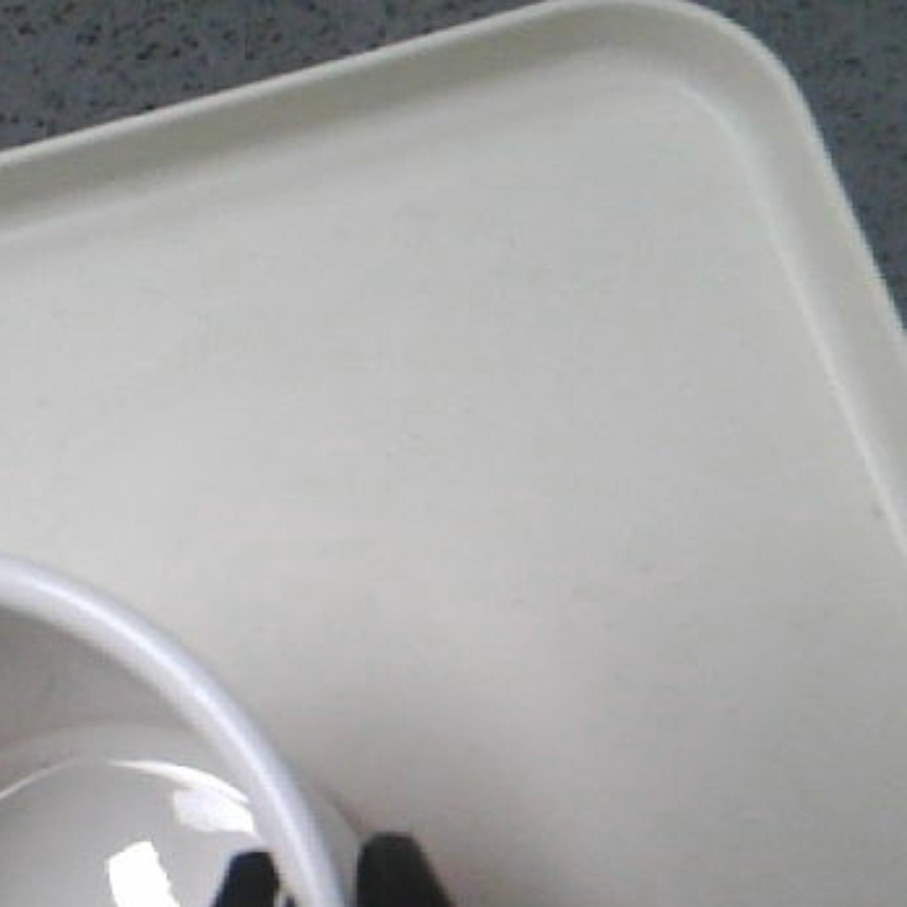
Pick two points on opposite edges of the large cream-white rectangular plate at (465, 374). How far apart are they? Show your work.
Actual span ≈ 15.5 cm
Edges: (363, 826), (765, 54)
Span in pixels = √((765 - 363)² + (826 - 54)²) = 870 px
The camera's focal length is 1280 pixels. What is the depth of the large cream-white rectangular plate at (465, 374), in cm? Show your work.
Depth = focal length × actual span / span in pixels = 1280 × 15.5 / 870 = 22.8 cm
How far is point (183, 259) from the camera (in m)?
0.242
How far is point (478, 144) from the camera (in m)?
0.244
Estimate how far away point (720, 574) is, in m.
0.219
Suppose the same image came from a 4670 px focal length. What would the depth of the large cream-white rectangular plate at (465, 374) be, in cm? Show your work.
Depth = focal length × actual span / span in pixels = 4670 × 15.5 / 870 = 83.2 cm
